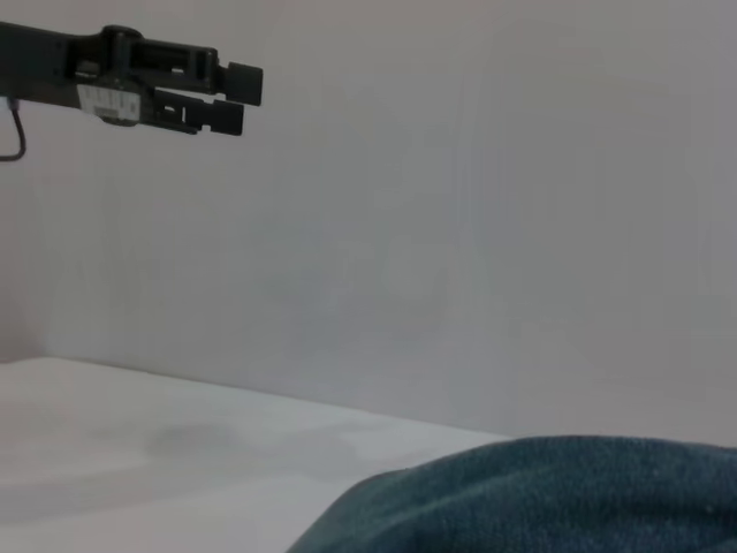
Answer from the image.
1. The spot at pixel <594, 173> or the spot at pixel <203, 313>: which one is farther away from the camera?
the spot at pixel <203, 313>
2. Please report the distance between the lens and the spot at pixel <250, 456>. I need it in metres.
about 0.474 meters
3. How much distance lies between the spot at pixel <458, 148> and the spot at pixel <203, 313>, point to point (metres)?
about 0.305 meters
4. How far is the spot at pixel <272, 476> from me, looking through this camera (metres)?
about 0.439 meters
